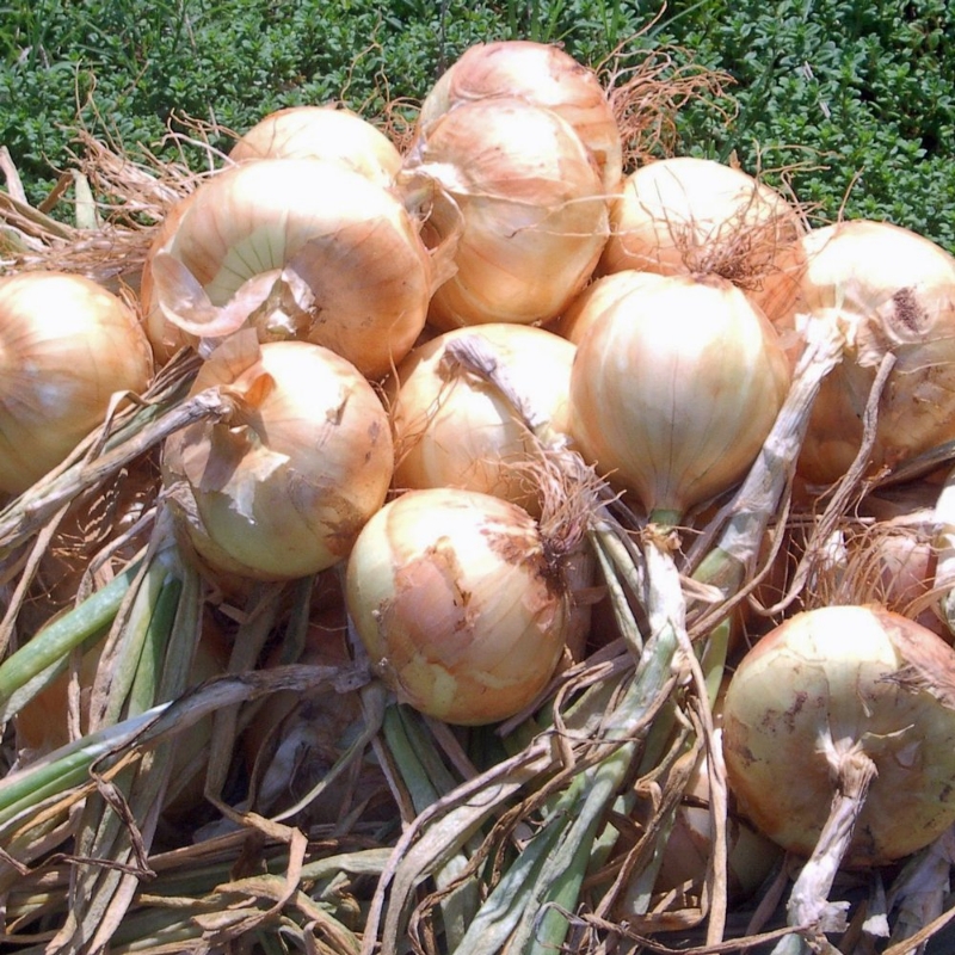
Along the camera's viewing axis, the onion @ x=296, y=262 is 65.4 centimeters out.
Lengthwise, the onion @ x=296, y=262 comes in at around 10.0 centimeters.
